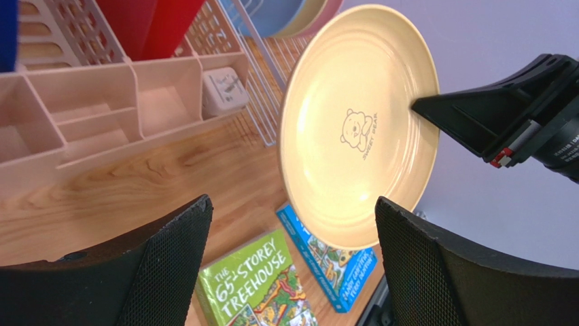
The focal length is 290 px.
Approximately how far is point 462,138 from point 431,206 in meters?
0.587

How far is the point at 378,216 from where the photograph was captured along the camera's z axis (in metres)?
0.142

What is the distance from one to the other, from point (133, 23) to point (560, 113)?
36.6cm

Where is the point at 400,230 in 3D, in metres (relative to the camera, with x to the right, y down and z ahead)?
(0.041, 0.025, 0.113)

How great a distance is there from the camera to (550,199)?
2.151 feet

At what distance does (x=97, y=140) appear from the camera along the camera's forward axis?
0.302 metres

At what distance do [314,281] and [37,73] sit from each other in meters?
0.418

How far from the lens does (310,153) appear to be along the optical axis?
0.758 ft

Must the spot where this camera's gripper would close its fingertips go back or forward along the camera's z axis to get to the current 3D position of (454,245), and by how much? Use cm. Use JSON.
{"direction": "back", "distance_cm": 6.4}

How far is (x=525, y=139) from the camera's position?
9.80 inches

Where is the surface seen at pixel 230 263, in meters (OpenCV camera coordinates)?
(-0.075, 0.116, 0.346)

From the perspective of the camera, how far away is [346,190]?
0.855 ft

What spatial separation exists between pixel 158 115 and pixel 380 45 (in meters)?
0.258

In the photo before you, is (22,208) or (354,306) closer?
(22,208)

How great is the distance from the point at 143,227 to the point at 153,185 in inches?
10.35

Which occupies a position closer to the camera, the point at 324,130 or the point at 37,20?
the point at 324,130

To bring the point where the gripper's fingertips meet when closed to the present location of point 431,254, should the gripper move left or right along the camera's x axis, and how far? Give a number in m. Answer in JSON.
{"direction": "right", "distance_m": 0.043}

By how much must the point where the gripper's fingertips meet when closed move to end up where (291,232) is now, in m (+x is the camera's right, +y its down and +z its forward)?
(-0.004, 0.085, 0.303)

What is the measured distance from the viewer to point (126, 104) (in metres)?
0.299

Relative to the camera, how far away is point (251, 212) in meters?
0.425

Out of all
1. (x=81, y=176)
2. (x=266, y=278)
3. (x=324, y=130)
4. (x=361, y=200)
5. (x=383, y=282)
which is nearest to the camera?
(x=324, y=130)

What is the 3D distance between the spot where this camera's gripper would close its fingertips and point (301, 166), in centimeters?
7.8

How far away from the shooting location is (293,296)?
0.393 metres

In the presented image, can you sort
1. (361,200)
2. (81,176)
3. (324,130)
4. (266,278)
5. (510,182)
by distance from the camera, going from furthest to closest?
1. (510,182)
2. (266,278)
3. (81,176)
4. (361,200)
5. (324,130)

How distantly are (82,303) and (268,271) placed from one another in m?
0.337

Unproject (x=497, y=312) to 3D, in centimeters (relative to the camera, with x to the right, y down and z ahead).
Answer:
(4.2, 3.0, 6.0)

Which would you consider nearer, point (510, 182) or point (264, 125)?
point (264, 125)
